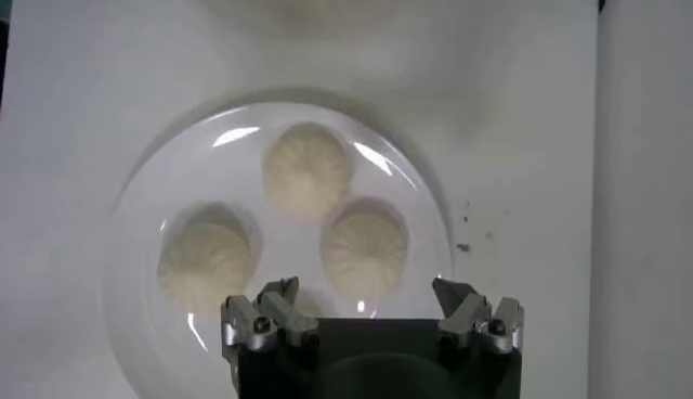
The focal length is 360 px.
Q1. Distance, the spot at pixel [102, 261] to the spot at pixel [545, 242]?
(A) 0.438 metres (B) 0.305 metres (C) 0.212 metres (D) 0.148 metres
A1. A

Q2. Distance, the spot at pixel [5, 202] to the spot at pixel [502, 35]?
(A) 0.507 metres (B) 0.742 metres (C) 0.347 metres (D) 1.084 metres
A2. A

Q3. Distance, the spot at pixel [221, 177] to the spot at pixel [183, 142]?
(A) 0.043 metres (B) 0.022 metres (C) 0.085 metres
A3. A

